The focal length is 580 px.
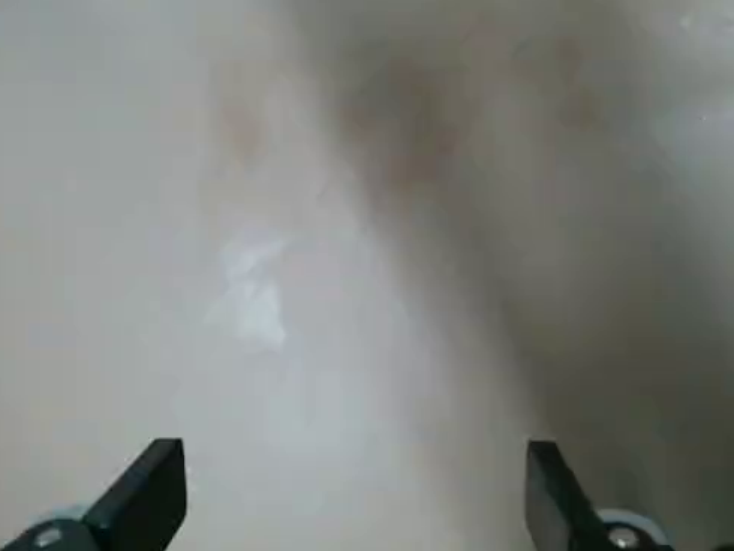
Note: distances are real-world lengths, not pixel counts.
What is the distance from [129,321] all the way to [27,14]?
0.881 ft

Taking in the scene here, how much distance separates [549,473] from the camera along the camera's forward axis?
124 mm

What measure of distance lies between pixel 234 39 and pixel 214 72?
1.26 inches

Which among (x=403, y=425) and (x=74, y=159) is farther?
(x=403, y=425)

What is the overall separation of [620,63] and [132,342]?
505 mm

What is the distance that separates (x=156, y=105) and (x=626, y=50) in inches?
16.23

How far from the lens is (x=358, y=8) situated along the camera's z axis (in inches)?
19.05

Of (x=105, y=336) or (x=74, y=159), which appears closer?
(x=74, y=159)

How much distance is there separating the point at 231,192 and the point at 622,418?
1.426ft

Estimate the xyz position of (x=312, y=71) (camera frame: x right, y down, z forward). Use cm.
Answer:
(-4.6, -17.5, 49.3)

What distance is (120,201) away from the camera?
1.675 feet

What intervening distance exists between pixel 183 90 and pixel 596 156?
1.208 ft

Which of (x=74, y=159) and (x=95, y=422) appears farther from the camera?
(x=95, y=422)

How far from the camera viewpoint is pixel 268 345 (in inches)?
21.34

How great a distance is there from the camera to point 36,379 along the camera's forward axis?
1.774ft

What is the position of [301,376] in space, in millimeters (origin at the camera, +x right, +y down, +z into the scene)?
(-60, 94, 549)

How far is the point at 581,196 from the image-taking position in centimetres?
52.4

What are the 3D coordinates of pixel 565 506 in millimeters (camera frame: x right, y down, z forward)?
(37, 44, 109)

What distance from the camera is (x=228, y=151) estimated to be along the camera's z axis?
0.505 meters

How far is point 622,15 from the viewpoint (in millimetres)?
492

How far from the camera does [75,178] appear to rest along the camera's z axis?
1.657 feet
